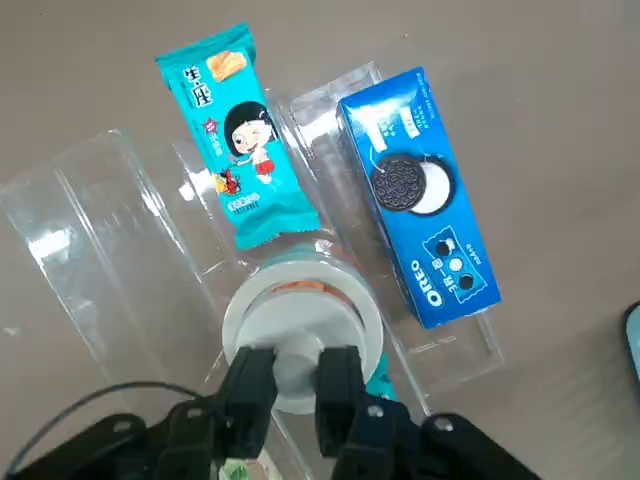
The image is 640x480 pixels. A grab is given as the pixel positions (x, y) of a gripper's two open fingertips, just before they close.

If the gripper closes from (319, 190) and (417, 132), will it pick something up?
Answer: No

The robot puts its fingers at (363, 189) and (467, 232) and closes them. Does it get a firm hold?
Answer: No

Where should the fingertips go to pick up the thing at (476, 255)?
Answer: [[363, 234], [469, 188]]

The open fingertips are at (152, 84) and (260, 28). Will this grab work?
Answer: No

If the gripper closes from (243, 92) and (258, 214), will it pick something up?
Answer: No

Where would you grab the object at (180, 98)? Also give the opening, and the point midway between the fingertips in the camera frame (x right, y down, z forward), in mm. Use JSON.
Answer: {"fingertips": [[198, 167], [297, 128]], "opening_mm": 69, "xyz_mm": [-48, -62, 248]}

